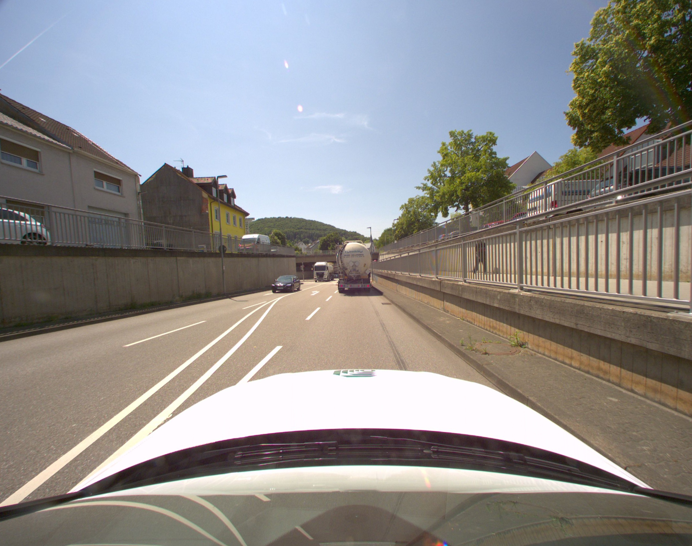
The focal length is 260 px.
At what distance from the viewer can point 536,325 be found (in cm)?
423

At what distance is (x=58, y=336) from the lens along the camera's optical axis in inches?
268

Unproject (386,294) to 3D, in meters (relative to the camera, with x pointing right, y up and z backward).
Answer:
(2.22, -1.46, -16.13)

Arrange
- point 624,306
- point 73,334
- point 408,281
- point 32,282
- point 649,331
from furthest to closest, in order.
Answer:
point 408,281 → point 32,282 → point 73,334 → point 624,306 → point 649,331

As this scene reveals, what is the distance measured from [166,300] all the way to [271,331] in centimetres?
962

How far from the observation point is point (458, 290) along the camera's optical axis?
711 centimetres

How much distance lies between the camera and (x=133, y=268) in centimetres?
1136

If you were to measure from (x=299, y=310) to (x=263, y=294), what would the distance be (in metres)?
11.0

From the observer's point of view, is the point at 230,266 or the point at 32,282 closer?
the point at 32,282

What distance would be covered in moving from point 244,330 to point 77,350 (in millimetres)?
3266

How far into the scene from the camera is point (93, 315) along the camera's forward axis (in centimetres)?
948

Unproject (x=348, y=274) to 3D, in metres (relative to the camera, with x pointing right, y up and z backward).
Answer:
(-0.17, -0.19, -18.15)

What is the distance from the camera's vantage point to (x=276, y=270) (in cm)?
3214

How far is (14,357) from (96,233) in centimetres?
1719

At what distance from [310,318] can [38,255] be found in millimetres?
8394

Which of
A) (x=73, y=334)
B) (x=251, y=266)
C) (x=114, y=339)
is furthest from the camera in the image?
(x=251, y=266)

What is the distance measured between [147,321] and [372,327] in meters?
7.76

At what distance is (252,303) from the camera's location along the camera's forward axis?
45.0ft

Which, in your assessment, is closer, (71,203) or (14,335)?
(14,335)

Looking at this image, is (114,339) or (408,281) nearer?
(114,339)

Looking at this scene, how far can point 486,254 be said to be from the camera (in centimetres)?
598

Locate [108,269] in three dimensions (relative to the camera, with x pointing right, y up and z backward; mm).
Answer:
(-9529, 79, -10169)

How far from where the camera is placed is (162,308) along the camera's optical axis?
1153cm
